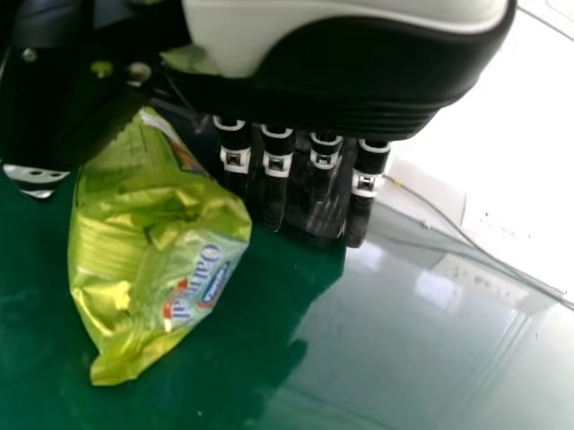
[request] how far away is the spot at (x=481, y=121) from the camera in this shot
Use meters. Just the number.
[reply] 0.708
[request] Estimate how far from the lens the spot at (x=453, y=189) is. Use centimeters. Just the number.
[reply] 75.4
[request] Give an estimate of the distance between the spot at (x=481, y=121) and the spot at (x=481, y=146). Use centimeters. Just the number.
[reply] 5.9
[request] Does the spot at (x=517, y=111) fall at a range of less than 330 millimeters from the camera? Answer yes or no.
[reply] no
